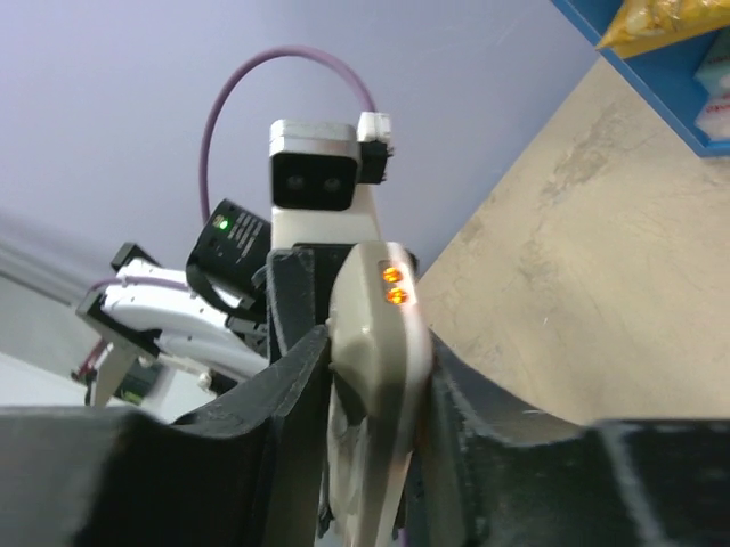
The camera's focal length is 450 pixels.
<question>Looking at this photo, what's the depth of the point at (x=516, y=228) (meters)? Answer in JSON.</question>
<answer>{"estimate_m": 0.59}</answer>
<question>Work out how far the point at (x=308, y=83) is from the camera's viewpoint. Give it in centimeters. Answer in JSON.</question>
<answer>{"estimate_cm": 61}</answer>
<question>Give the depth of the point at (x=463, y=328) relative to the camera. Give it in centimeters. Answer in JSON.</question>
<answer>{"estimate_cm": 57}</answer>
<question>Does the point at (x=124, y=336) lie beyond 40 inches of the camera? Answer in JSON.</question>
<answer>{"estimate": false}</answer>
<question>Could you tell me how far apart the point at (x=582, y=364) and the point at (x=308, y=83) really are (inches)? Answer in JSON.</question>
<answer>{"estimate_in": 19}</answer>
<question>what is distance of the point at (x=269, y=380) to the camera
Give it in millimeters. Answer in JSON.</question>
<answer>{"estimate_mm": 96}</answer>
